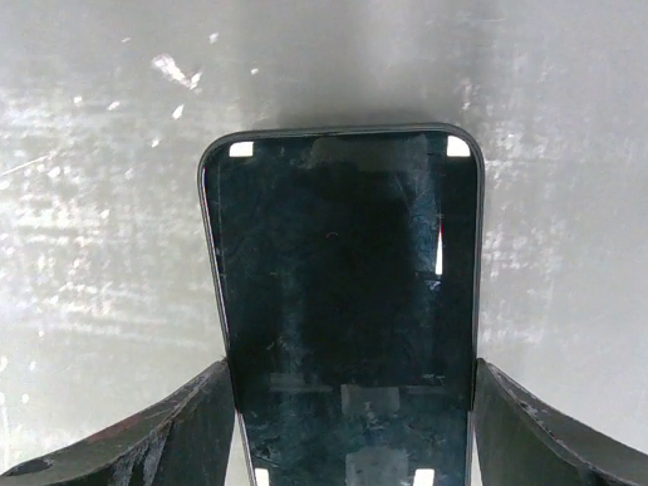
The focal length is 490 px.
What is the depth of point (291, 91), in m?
0.140
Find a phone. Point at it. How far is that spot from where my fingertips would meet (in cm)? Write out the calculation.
Where the fingertips would meet: pixel (357, 372), depth ~ 14.9 cm
Phone: pixel (343, 231), depth ~ 12.6 cm
Ahead = object depth - fingertip depth = 12.6 - 14.9 = -2.3 cm
Right of the fingertips ~ -0.3 cm
Down from the fingertips ~ -3.9 cm
Total distance = sqrt(ahead**2 + right**2 + down**2) = sqrt((-2.3)**2 + (-0.3)**2 + (-3.9)**2) = 4.5 cm
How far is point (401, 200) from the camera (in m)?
0.124
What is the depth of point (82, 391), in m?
0.181
